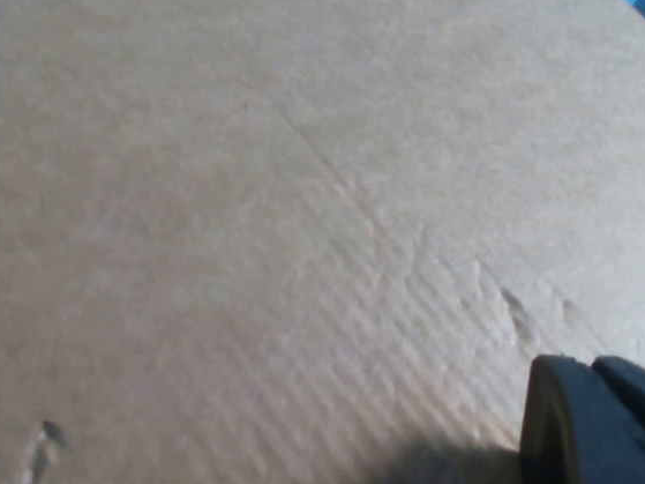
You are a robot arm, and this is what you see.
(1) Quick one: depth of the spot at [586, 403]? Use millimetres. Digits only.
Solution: 96
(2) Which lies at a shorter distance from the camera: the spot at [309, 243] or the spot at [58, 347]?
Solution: spot at [58, 347]
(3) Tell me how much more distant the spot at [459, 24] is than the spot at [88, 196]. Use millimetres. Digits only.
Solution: 75
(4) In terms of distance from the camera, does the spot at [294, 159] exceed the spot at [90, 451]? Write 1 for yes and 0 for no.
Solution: 1
